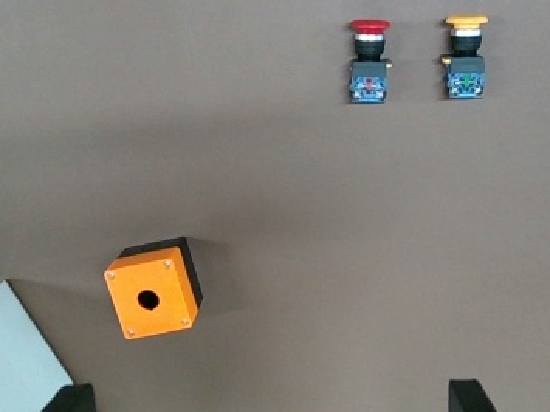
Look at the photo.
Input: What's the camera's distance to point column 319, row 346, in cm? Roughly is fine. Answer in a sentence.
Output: From the viewpoint of this photo, point column 319, row 346 is 68cm away.
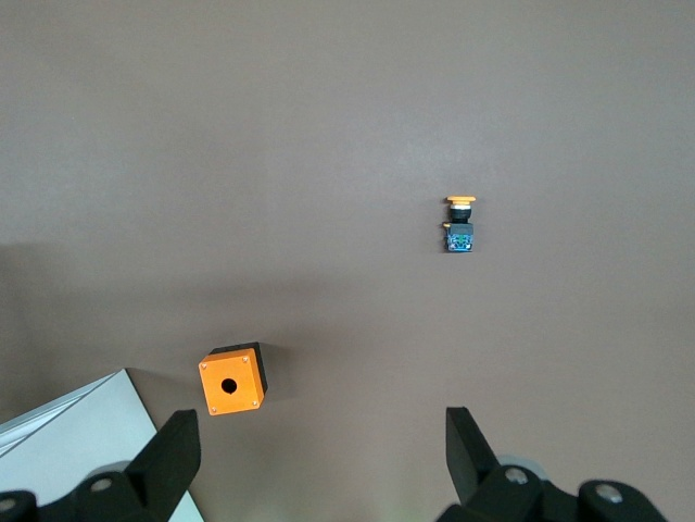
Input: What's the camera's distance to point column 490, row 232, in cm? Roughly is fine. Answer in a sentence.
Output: From the viewpoint of this photo, point column 490, row 232 is 61cm away.
